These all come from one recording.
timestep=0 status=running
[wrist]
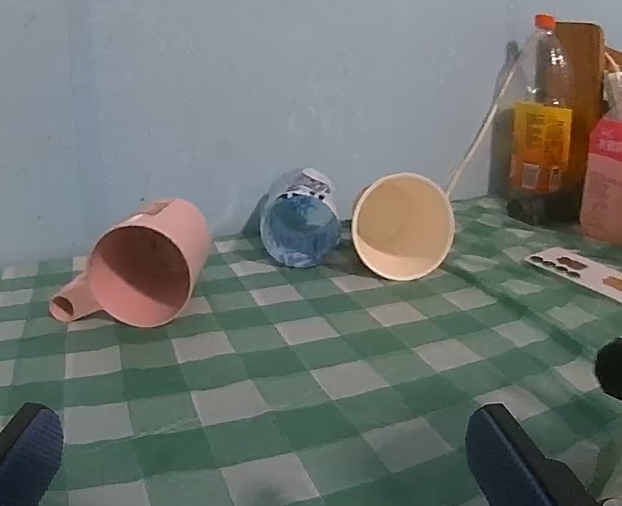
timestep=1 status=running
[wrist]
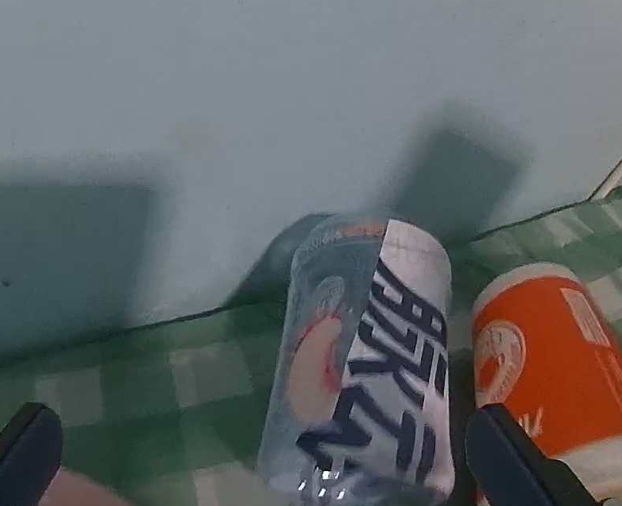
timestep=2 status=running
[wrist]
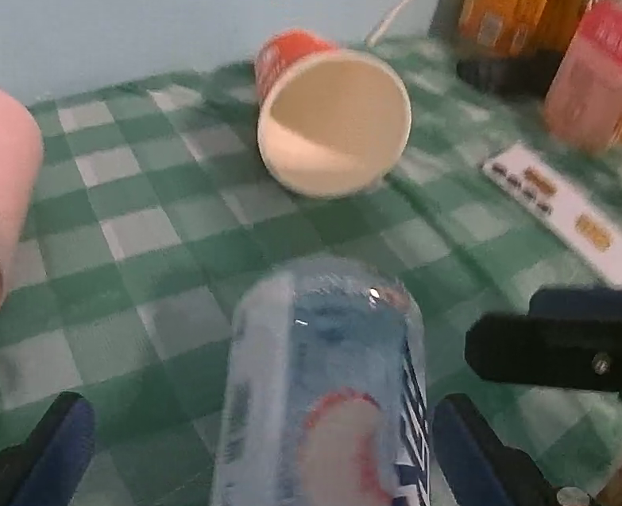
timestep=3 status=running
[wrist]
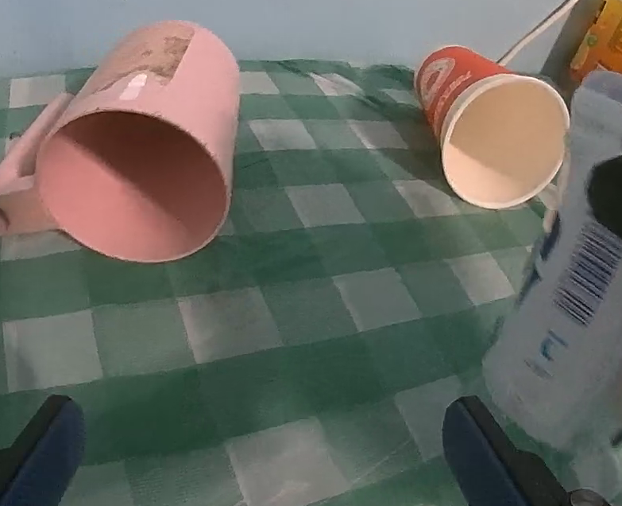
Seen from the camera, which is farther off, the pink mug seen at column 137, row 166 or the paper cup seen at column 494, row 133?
the paper cup
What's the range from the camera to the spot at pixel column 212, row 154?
6.2 in
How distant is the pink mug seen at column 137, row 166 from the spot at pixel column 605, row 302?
7.7 in
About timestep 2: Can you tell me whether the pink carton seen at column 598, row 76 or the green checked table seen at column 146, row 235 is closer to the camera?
the green checked table
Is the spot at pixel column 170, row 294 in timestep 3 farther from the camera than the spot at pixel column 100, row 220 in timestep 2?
no
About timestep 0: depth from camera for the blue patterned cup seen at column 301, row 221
16.5 in
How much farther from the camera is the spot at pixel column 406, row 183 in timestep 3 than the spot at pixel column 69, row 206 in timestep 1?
4.8 in
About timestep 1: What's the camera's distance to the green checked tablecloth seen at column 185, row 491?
6.6 in
